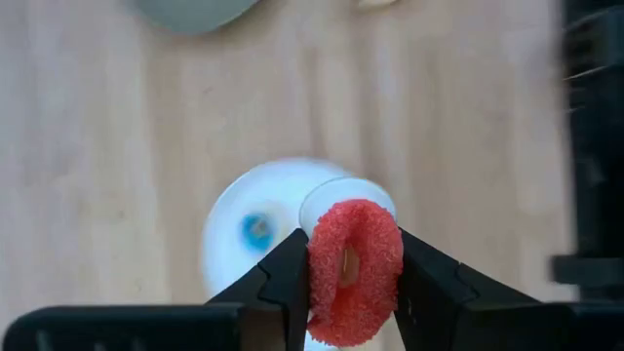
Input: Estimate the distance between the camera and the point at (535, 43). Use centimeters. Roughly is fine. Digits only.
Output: 29
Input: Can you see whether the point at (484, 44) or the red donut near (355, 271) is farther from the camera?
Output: point at (484, 44)
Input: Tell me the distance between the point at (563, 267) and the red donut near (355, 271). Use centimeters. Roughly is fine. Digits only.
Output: 31
